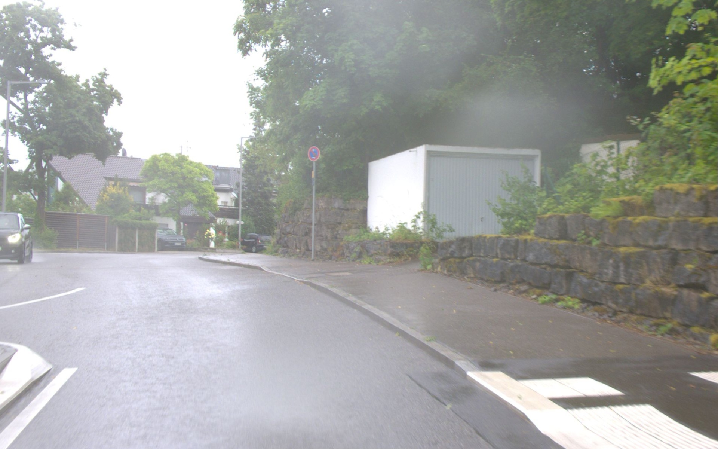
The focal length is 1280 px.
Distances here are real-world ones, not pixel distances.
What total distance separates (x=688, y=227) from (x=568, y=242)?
4152mm

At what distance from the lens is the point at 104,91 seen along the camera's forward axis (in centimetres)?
6693

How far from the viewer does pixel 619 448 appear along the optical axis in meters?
7.53

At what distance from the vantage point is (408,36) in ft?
124

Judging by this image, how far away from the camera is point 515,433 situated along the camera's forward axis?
26.5ft

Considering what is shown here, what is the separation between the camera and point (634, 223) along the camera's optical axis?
15.4 meters

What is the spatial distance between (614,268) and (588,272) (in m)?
1.04

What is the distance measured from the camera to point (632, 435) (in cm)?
789

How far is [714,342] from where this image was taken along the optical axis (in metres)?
11.8

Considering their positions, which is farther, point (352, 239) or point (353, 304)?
point (352, 239)

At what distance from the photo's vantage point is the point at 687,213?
13754mm

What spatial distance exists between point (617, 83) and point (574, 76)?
1402 millimetres

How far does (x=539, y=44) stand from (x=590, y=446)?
109 feet

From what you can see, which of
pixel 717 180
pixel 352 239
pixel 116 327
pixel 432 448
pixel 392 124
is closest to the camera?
pixel 432 448

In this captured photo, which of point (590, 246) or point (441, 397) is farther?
point (590, 246)

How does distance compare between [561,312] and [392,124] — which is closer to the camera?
[561,312]

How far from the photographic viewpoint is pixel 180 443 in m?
7.82

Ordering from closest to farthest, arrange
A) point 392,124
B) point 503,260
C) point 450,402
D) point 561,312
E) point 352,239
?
point 450,402 → point 561,312 → point 503,260 → point 352,239 → point 392,124

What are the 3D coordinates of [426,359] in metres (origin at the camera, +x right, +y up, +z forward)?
(0.65, -1.28, 11.88)

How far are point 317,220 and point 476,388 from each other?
30040 millimetres

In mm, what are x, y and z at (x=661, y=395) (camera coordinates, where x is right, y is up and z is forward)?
(2123, -1216, 8932)

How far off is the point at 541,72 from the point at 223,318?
2195 cm

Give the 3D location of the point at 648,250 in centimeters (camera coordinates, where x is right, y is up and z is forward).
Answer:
(331, -34, 1453)
